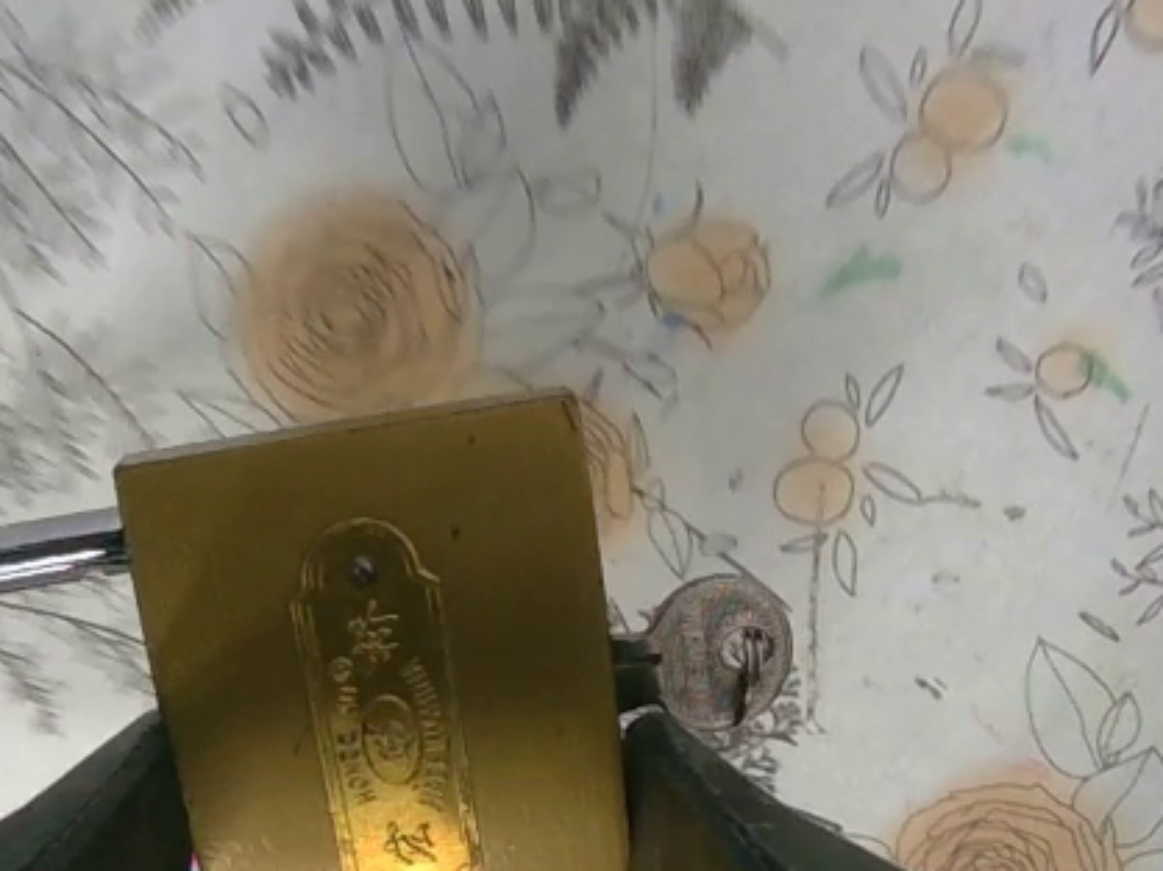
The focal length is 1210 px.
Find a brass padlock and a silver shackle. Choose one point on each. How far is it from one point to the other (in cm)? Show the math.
Brass padlock: pixel (365, 552), depth ≈ 12.9 cm
Silver shackle: pixel (15, 557), depth ≈ 13.6 cm
Gap across the image ≈ 4.0 cm
Depth gap = 13.6 − 12.9 = 0.7 cm
Total distance = √(gap across the image² + depth gap²) = √(4.0² + 0.7²) = 4.1 cm
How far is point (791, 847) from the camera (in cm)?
9.7
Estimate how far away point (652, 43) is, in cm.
18.2
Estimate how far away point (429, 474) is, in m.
0.128
